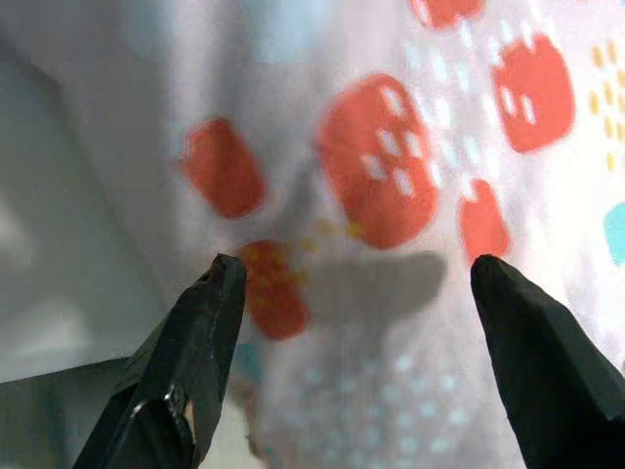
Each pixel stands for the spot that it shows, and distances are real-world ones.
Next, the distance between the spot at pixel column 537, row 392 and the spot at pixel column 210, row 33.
The spot at pixel column 537, row 392 and the spot at pixel column 210, row 33 sit about 11.3 cm from each other.
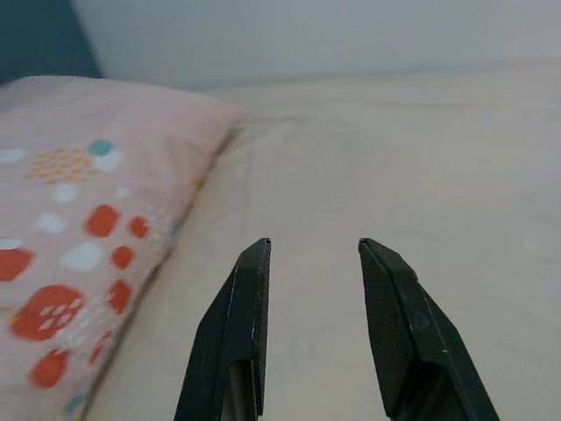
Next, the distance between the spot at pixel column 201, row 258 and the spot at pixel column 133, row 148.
The spot at pixel column 201, row 258 and the spot at pixel column 133, row 148 sit about 14.7 cm from each other.
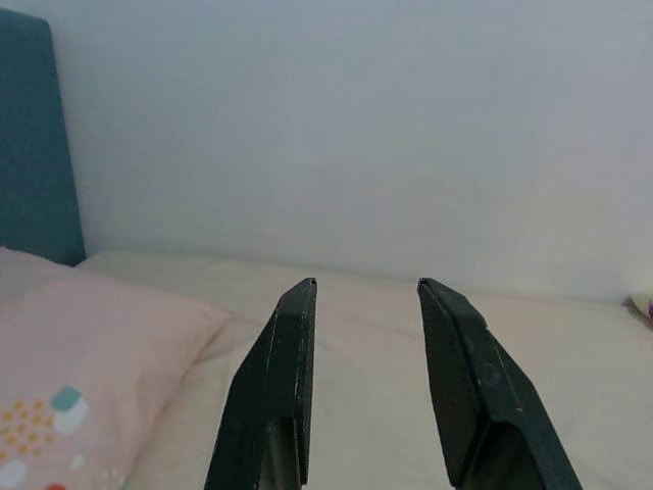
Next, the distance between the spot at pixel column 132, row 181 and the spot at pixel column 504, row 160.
The spot at pixel column 132, row 181 and the spot at pixel column 504, row 160 sit about 76.8 cm from each other.
